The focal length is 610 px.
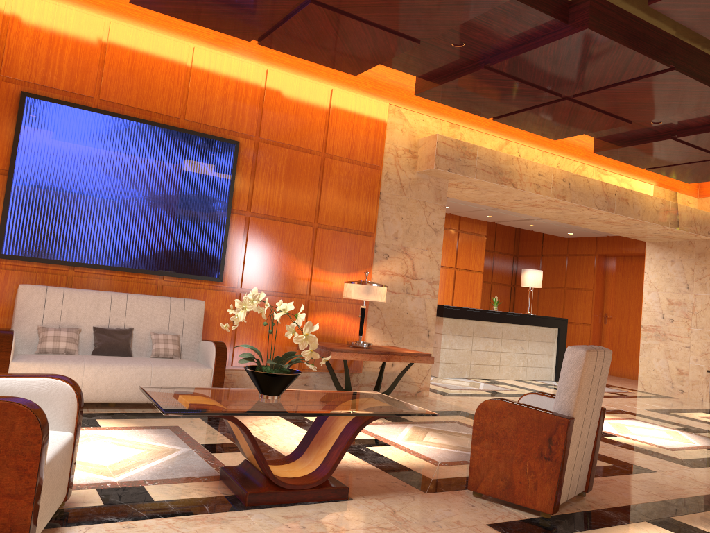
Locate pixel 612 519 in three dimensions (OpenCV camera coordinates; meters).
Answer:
(1.47, 1.59, 3.52)

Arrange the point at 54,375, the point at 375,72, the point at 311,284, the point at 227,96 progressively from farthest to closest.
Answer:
the point at 375,72 → the point at 311,284 → the point at 227,96 → the point at 54,375

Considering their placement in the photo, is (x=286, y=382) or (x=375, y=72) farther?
(x=375, y=72)

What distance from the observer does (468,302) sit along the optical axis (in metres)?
13.1

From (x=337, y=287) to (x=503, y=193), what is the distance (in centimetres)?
290

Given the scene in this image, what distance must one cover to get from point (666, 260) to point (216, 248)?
8.65 metres

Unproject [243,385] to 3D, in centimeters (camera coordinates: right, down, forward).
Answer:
(-116, 149, 639)

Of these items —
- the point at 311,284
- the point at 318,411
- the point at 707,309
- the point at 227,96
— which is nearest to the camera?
the point at 318,411

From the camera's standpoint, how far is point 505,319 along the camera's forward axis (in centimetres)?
1042

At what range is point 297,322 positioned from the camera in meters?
3.48

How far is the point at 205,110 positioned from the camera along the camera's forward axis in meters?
6.21

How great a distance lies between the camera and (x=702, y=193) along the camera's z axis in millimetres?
10764

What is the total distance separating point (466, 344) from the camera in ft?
33.0

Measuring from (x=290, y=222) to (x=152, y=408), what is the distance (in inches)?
95.2

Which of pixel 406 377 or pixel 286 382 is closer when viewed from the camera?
pixel 286 382

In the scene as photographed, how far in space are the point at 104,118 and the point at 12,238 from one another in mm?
1330

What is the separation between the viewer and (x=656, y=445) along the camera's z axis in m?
5.94

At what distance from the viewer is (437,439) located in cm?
516

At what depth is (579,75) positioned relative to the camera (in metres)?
5.48

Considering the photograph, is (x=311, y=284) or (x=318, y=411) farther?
(x=311, y=284)

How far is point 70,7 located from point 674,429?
25.3ft

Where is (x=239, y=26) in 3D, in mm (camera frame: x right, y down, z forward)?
(-975, -1822, 5190)

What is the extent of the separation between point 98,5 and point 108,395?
3546mm
